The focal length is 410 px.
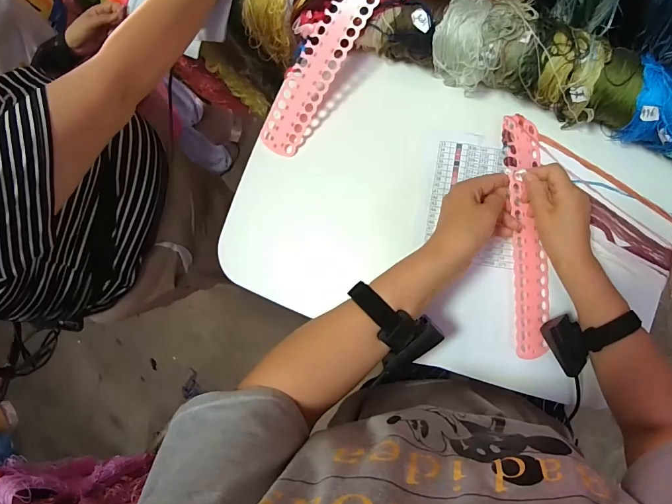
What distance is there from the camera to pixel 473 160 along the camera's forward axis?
0.478 meters

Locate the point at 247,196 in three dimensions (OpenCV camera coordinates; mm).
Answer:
(-122, -73, 545)

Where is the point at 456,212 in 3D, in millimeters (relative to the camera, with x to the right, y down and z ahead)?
(119, -39, 391)

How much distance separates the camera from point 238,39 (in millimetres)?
552

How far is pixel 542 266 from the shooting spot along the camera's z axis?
0.450m

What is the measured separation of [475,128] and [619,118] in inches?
7.32

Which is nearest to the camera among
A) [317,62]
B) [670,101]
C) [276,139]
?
[670,101]

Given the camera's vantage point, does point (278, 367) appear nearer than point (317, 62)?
Yes

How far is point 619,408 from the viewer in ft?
1.061

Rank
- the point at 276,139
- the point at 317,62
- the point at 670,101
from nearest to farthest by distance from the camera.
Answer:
the point at 670,101
the point at 317,62
the point at 276,139

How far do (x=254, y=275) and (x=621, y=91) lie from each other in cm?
51.1

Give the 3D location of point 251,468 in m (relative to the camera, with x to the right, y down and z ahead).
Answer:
(-0.067, 0.155, 0.260)

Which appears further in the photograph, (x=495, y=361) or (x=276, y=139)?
(x=276, y=139)

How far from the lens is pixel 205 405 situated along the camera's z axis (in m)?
0.351

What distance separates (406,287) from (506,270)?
160 millimetres

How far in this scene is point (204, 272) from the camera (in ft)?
2.412

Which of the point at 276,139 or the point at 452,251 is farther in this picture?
the point at 276,139

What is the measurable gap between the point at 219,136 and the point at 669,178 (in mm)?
1446

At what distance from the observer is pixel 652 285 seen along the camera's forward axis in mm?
408

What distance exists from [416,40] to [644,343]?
0.436 meters

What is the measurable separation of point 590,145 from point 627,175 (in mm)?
67

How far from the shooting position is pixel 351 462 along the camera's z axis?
263mm

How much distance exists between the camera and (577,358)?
382 mm
